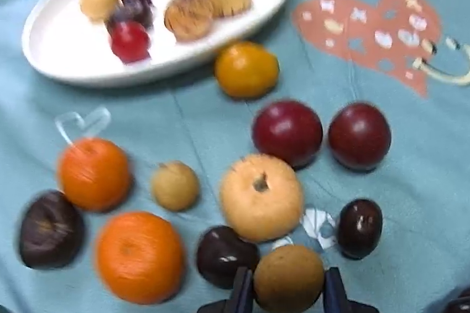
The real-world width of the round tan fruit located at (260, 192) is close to 4 cm.
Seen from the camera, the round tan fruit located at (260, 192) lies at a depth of 17 cm.
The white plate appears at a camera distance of 24 cm.
